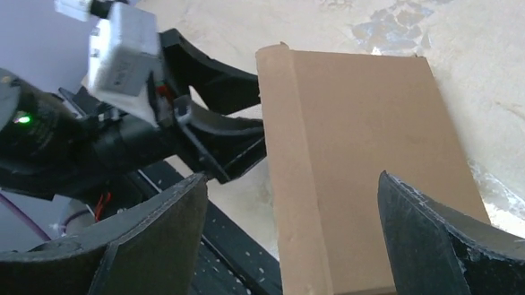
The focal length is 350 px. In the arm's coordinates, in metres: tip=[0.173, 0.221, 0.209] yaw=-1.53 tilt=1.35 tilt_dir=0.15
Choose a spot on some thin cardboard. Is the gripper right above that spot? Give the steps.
Thin cardboard: pixel (347, 118)
Where the gripper would land: (366, 226)
Gap right in the image: about -0.009 m
Gap up in the image: about 0.084 m
Image right, in the arm's axes = (cos(yaw), sin(yaw)) = (cos(-1.53), sin(-1.53)) = (0.041, -0.999)
Image up, in the arm's axes = (-sin(yaw), cos(yaw)) = (0.999, 0.041)
Move = gap right * image right + gap up * image up = -0.009 * (0.041, -0.999) + 0.084 * (0.999, 0.041) = (0.084, 0.012) m
Target = tip + move = (0.173, 0.221) + (0.084, 0.012) = (0.257, 0.233) m
Length of the move = sqrt(0.084^2 + 0.012^2) = 0.085 m
Lined up (within 0.02 m)? 0.085 >= 0.02, so no
